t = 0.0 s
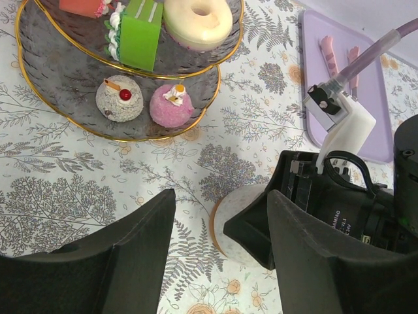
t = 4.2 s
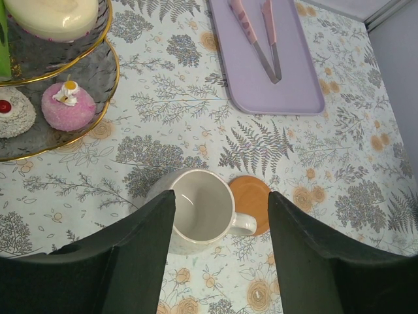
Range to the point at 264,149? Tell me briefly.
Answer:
The depth of the point at 264,149 is 46.7 cm.
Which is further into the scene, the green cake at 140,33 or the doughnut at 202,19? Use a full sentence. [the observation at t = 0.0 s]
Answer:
In terms of distance to the camera, between the green cake at 140,33 and the doughnut at 202,19 the larger belongs to the doughnut.
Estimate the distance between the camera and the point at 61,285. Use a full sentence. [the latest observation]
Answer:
The estimated depth of the point at 61,285 from the camera is 5.1 cm.
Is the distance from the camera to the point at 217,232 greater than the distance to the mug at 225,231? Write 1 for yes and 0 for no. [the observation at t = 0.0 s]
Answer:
1
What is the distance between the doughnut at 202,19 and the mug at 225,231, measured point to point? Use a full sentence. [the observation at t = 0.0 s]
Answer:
The mug at 225,231 lies at a distance from the doughnut at 202,19 of about 20.9 cm.
